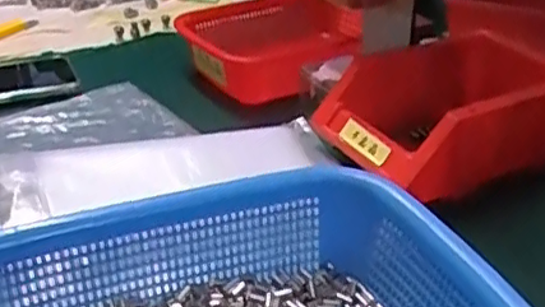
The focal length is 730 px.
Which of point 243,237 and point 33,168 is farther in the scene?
point 33,168

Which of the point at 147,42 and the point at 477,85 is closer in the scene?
the point at 477,85

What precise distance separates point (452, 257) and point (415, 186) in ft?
0.410

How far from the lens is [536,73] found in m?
0.548

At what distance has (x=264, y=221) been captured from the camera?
43.9 cm

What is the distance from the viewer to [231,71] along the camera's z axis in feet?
2.212

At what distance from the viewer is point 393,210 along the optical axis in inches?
16.66

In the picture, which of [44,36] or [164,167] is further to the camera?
[44,36]

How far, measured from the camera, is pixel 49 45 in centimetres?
84.9

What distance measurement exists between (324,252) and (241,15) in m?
0.431

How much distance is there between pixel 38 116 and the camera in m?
0.675

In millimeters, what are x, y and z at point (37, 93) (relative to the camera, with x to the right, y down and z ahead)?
(-216, -55, 672)

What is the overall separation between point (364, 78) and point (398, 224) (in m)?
0.188

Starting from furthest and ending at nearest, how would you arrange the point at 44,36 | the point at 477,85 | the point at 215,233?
the point at 44,36 > the point at 477,85 > the point at 215,233

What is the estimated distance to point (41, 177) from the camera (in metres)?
0.514

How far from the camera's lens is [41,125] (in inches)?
24.80

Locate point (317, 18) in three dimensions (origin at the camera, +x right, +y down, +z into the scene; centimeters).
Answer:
(5.0, -15.1, 81.2)

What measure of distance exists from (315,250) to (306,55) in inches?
11.40

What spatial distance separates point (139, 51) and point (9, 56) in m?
0.142

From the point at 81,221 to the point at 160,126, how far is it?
0.236 meters

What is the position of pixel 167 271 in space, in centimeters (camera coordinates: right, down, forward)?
(-6.1, 7.0, 43.1)

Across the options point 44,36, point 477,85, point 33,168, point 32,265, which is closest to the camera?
point 32,265

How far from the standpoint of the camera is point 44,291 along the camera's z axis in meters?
0.400
